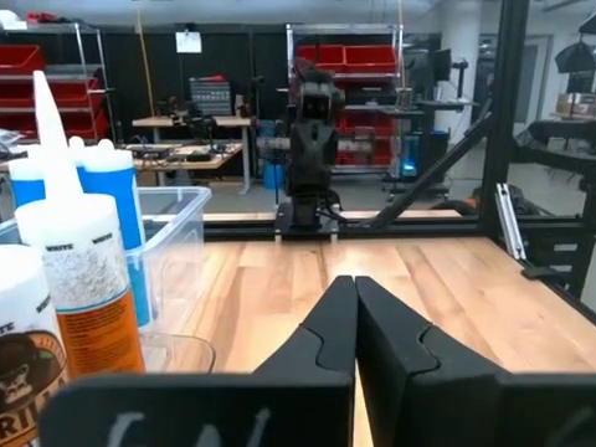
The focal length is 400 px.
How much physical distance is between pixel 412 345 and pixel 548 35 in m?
5.741

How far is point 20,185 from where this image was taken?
0.386 meters

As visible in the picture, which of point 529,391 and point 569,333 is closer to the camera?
point 529,391

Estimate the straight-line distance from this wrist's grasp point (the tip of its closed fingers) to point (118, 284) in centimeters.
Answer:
18.4

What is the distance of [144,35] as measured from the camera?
14.819ft

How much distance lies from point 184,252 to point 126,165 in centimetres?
12.1

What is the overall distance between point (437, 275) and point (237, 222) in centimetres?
41.1

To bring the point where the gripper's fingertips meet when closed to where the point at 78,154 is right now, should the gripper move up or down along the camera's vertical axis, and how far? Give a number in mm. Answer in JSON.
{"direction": "up", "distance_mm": 95}

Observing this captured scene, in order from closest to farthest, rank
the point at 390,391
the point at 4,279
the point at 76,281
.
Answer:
the point at 390,391 → the point at 4,279 → the point at 76,281

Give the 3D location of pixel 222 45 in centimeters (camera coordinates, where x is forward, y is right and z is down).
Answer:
(451.0, -83.0, -197.6)

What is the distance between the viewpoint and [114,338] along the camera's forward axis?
246 mm

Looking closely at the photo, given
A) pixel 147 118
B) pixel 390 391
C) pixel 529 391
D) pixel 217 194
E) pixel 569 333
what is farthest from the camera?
pixel 147 118

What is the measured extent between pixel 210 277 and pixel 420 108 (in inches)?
142.57

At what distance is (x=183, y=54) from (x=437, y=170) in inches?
176.19

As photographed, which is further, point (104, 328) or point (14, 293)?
point (104, 328)

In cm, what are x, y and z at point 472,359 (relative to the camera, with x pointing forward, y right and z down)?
(6.1, 2.7, 2.1)

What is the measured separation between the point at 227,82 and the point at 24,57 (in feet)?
6.788

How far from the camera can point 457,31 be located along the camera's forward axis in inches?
161.35

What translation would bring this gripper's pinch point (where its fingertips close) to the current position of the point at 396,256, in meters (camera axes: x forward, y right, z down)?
(0.590, 0.158, 0.038)

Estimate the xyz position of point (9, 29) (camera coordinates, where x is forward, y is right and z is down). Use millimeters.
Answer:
(4275, -2966, -1998)

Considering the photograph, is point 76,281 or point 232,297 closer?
point 76,281

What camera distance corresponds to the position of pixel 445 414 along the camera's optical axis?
0.156ft

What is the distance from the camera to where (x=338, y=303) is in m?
0.086

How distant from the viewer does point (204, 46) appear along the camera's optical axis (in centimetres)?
453.4

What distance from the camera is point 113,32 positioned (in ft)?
14.765

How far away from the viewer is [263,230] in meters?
0.799

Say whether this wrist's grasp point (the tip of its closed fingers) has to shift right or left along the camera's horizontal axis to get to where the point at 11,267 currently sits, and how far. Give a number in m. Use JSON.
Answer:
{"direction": "left", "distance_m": 0.121}
